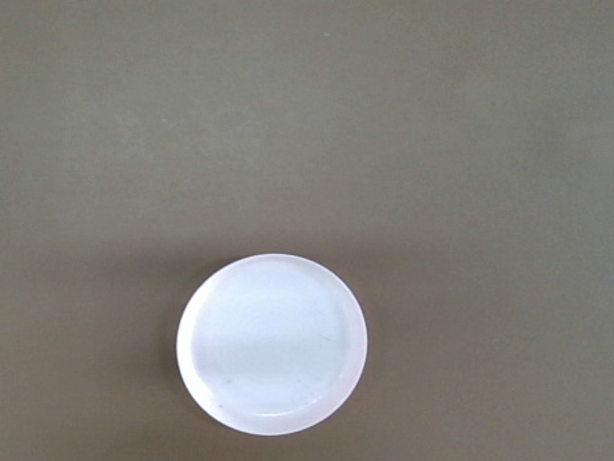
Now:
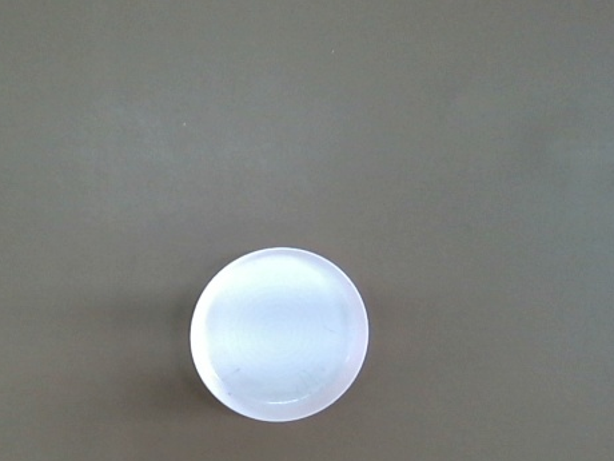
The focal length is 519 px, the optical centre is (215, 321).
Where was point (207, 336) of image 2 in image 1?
[195, 346]
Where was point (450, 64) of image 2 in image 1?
[457, 46]
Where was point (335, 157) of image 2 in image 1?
[330, 152]
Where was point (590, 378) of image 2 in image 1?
[604, 383]
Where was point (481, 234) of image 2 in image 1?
[489, 232]
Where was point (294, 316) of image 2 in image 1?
[287, 323]
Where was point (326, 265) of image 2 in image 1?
[321, 271]
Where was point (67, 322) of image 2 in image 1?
[48, 334]
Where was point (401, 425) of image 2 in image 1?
[401, 434]
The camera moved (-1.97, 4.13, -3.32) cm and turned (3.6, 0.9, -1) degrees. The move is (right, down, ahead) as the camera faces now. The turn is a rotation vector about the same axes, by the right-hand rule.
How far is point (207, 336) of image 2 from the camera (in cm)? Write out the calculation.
In image 1: (195, 346)
Lens distortion: small
Without the rotation = (195, 346) rotated by (-3.6, -0.9, 1) degrees = (186, 378)
Shift in y = 378 - 336 = 42 px
Pixels from centre = 378 - 321 = 57 px
Depth = (focal length · move down - pixels from centre · move ahead) / shift = (519 · 4.13 - 57 · (-3.32)) / 42 = (2143.47 - (-189.24)) / 42 = 2332.71 / 42 = 55.5 cm
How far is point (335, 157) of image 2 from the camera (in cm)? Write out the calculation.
In image 1: (330, 152)
Lens distortion: small
Without the rotation = (330, 152) rotated by (-3.6, -0.9, 1) degrees = (322, 190)
Shift in y = 190 - 157 = 33 px
Pixels from centre = 190 - 321 = -131 px
Depth = (focal length · move down - pixels from centre · move ahead) / shift = (519 · 4.13 - (-131) · (-3.32)) / 33 = (2143.47 - 434.92) / 33 = 1708.55 / 33 = 51.8 cm
